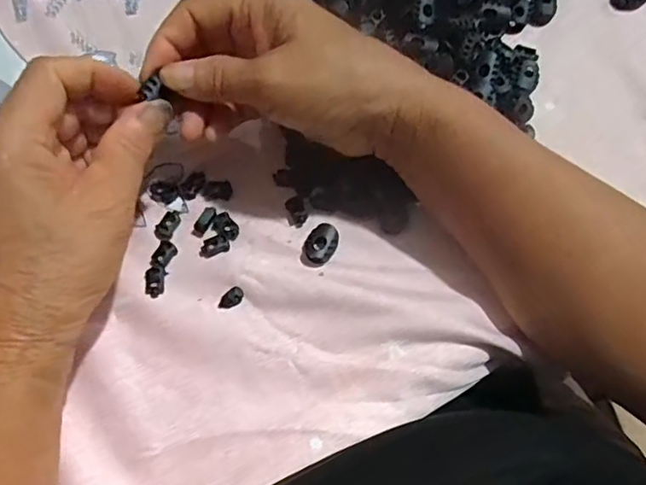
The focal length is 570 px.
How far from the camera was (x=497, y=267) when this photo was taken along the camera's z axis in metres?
0.297

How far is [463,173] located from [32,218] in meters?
0.195

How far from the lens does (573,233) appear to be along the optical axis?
26.9 cm

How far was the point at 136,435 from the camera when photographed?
29.4cm

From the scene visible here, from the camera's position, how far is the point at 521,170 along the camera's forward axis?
0.273m

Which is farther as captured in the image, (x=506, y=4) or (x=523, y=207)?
(x=506, y=4)

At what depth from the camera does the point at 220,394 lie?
0.302 meters

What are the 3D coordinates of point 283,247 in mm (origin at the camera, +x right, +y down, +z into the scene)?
(-22, 3, 328)

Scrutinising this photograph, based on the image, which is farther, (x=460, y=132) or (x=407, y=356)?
(x=407, y=356)

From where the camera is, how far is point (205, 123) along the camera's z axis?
11.80 inches

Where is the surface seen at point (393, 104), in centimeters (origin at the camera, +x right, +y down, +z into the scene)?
(3.3, -6.4, 26.8)

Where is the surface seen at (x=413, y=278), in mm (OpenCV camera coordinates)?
(50, 20, 319)

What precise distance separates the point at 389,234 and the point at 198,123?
122 mm

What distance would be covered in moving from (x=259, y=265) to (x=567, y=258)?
160 millimetres

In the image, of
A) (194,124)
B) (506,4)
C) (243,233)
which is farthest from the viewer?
(506,4)

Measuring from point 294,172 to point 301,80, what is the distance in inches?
3.47

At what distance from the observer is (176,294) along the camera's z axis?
12.51 inches

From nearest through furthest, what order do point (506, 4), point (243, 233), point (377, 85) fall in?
point (377, 85), point (243, 233), point (506, 4)

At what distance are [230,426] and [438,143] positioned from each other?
0.177 meters

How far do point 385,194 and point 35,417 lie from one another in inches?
8.35

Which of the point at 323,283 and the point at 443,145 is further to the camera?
the point at 323,283

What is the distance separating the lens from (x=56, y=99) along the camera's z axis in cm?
25.0

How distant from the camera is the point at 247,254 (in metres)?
0.327
